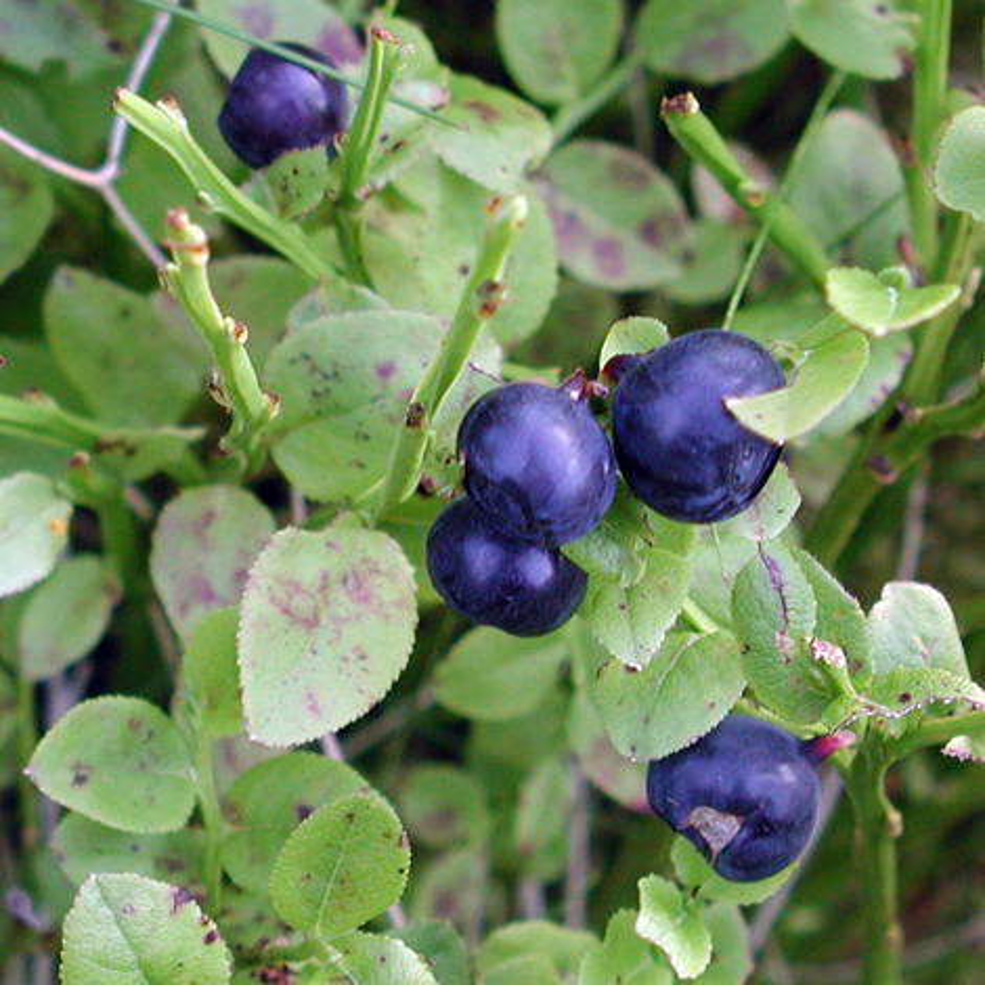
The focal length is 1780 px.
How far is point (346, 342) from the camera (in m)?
0.099
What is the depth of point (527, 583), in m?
0.085
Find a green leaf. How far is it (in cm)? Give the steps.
Position in the image: (323, 629)
Endpoints: (275, 745), (363, 529)
Size in pixels = √((363 − 275)² + (745 − 529)²) = 233 px
Actual size ≈ 1.2 cm
Distance from the camera = focal length × actual size ÷ size in pixels = 1780 × 1.2 ÷ 233 = 9.2 cm
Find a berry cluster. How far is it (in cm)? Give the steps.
Position in the image: (577, 472)
Endpoints: (430, 573), (774, 363)
Size in pixels = √((774 − 430)² + (573 − 363)²) = 403 px
Actual size ≈ 1.8 cm
Distance from the camera = focal length × actual size ÷ size in pixels = 1780 × 1.8 ÷ 403 = 8.0 cm
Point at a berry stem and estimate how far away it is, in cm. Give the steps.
Position in the image: (451, 351)
Endpoints: (380, 518), (518, 195)
Size in pixels = √((518 − 380)² + (518 − 195)²) = 351 px
Actual size ≈ 1.6 cm
Distance from the camera = focal length × actual size ÷ size in pixels = 1780 × 1.6 ÷ 351 = 8.1 cm
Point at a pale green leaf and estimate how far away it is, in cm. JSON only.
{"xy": [118, 765], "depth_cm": 10.1}
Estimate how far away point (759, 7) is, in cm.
13.6
